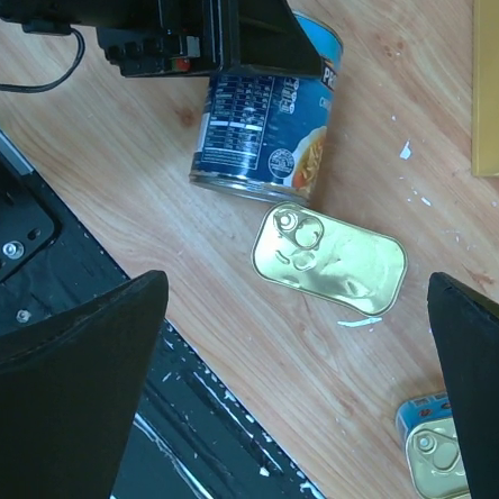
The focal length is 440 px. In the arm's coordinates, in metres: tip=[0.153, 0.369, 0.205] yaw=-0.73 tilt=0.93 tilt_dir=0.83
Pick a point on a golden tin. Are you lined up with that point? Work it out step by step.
Golden tin: at (311, 252)
Spot straight below the gripper: (301, 268)
Gap right in the image ≈ 0.006 m
Gap up in the image ≈ 0.011 m
Image right, in the arm's axes = (cos(yaw), sin(yaw)) = (cos(-0.73), sin(-0.73)) = (0.745, -0.667)
Image up, in the arm's axes = (-sin(yaw), cos(yaw)) = (0.667, 0.745)
Move = gap right · image right + gap up · image up = 0.006 · (0.745, -0.667) + 0.011 · (0.667, 0.745) = (0.012, 0.004) m
Goal = tip + move = (0.153, 0.369) + (0.012, 0.004) = (0.165, 0.373) m
Distance to move = √(0.012² + 0.004²) = 0.013 m
Lined up (within 0.02 m)? 0.013 < 0.02, so yes
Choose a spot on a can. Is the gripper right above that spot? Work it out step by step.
Can: at (264, 125)
Spot straight below the gripper: (301, 268)
Gap right in the image ≈ -0.022 m
Gap up in the image ≈ 0.085 m
Image right, in the arm's axes = (cos(yaw), sin(yaw)) = (cos(-0.73), sin(-0.73)) = (0.745, -0.667)
Image up, in the arm's axes = (-sin(yaw), cos(yaw)) = (0.667, 0.745)
Move = gap right · image right + gap up · image up = -0.022 · (0.745, -0.667) + 0.085 · (0.667, 0.745) = (0.040, 0.078) m
Goal = tip + move = (0.153, 0.369) + (0.040, 0.078) = (0.193, 0.447) m
Distance to move = √(0.040² + 0.078²) = 0.088 m
Lined up (within 0.02 m)? 0.088 ≥ 0.02, so no
